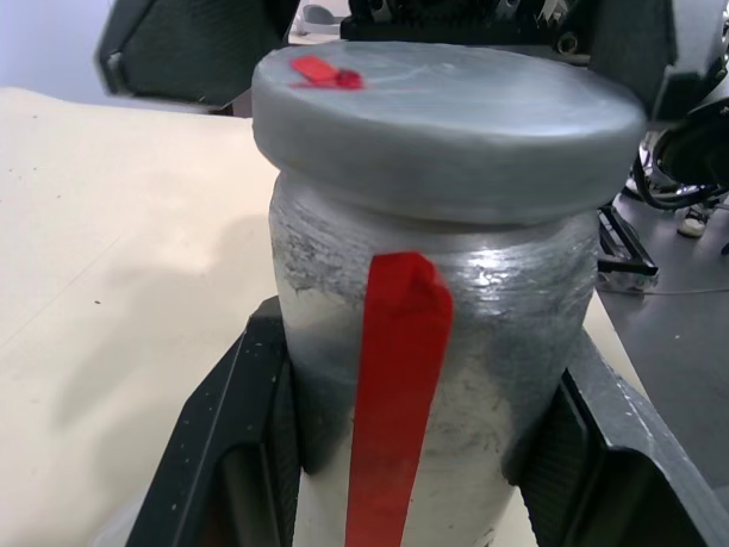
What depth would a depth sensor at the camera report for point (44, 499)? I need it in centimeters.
19.8
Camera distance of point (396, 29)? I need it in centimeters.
12.2
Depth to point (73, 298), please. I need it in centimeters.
30.6
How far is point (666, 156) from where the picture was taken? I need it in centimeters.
27.8
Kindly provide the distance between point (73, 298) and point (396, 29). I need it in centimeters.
28.3
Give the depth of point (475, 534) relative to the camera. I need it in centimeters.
7.7
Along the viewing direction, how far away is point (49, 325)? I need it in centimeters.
28.4
